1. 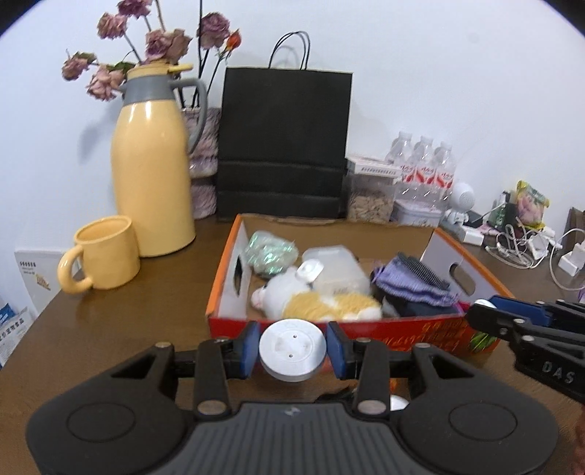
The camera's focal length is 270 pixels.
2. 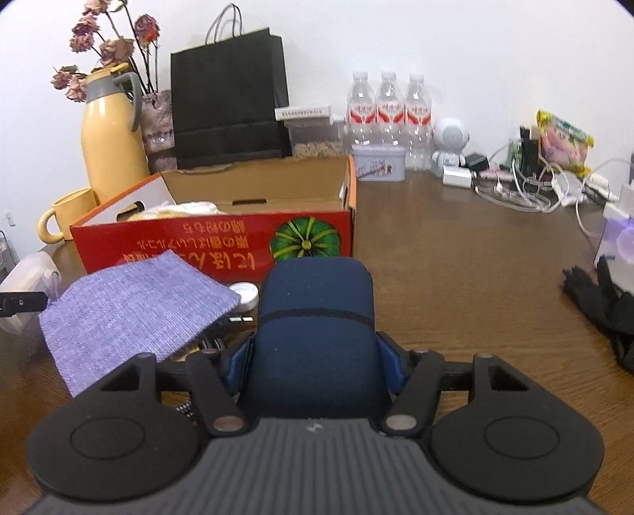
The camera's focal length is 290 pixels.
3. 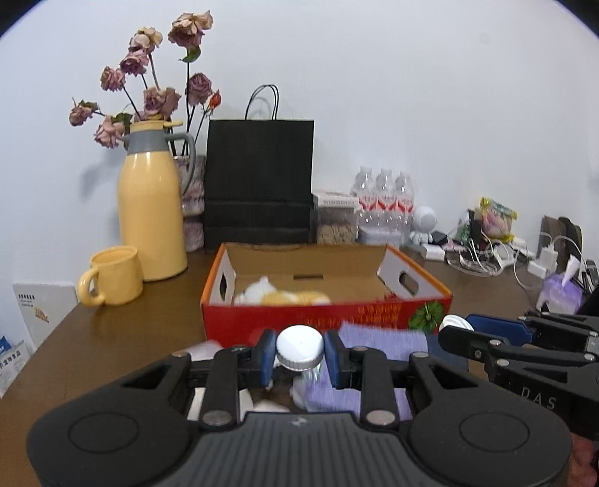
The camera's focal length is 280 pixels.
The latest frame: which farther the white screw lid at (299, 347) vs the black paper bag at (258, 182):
black paper bag
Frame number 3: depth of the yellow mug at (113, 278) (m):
0.390
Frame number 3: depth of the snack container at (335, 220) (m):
0.672
